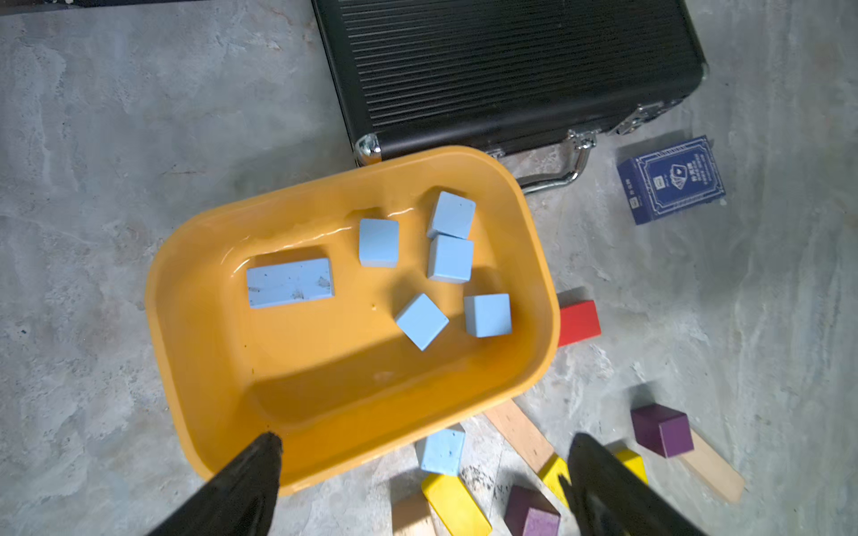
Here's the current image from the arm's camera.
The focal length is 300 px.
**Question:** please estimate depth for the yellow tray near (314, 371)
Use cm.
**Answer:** 24.1 centimeters from the camera.

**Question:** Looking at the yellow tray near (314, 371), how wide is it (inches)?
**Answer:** About 6.5 inches, judging by the image.

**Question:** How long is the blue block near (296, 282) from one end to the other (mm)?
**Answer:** Roughly 61 millimeters at its longest.

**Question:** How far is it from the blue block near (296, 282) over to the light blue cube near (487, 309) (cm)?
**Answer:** 14.9 centimeters or so.

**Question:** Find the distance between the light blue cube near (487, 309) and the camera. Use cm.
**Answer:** It's about 23.7 centimeters away.

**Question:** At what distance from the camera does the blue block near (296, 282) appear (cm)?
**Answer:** 23.0 centimeters or so.

